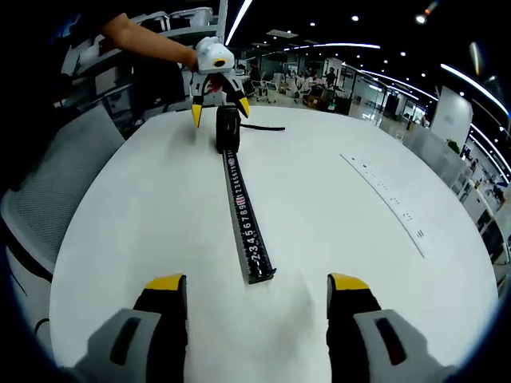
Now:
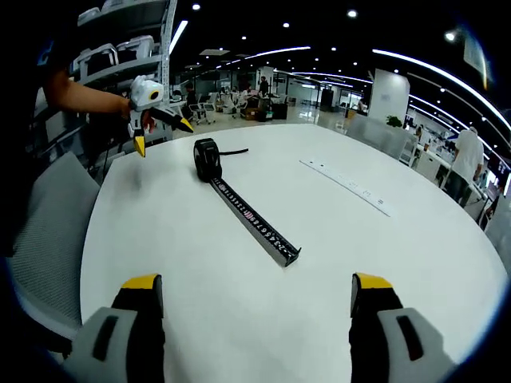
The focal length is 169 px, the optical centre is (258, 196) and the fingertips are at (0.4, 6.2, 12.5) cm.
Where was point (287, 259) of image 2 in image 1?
[252, 277]
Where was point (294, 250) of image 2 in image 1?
[268, 267]
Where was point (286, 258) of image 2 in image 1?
[252, 275]
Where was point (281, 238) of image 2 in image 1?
[261, 245]
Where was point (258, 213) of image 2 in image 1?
[250, 201]
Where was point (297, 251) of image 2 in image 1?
[272, 270]
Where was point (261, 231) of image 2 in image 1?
[243, 226]
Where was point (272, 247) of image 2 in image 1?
[244, 253]
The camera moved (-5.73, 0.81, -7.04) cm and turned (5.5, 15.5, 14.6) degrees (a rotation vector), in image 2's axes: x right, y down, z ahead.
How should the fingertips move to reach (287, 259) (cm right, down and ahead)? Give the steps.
Match in image 1: (252, 277)
Lens distortion: small
Corrected for the turn = (252, 277) rotated by (-5.5, -15.5, -14.6) degrees = (229, 306)
Disparity in x = 229 − 287 = -58 px
Pixels from centre = 229 − 258 = -29 px
Depth = (focal length × move right − pixels from centre × move ahead) ÷ disparity = (169 × (-5.73) − (-29) × (-7.04)) ÷ (-58) = (-968.37 − 204.16) ÷ (-58) = -1172.53 ÷ (-58) = 20.2 cm
Right of the camera ≈ 3.6 cm
Down from the camera ≈ 8.0 cm
Offset = (right, down, depth) − fingertips = (3.6, 8.0, 20.2) − (0.4, 6.2, 12.5) = (3.2, 1.8, 7.7) cm
Is that point where the fingertips would close? no
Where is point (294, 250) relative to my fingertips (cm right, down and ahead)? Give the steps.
Match in image 1: (268, 267)
Lens distortion: small
Corrected for the turn = (268, 267) rotated by (-5.5, -15.5, -14.6) degrees = (243, 288)
Disparity in x = 243 − 294 = -51 px
Pixels from centre = 243 − 258 = -15 px
Depth = (focal length × move right − pixels from centre × move ahead) ÷ disparity = (169 × (-5.73) − (-15) × (-7.04)) ÷ (-51) = (-968.37 − 105.6) ÷ (-51) = -1073.97 ÷ (-51) = 21.1 cm
Right of the camera ≈ 4.7 cm
Down from the camera ≈ 7.0 cm
Offset = (right, down, depth) − fingertips = (4.7, 7.0, 21.1) − (0.4, 6.2, 12.5) = (4.3, 0.8, 8.6) cm
Is that point where the fingertips would close? no
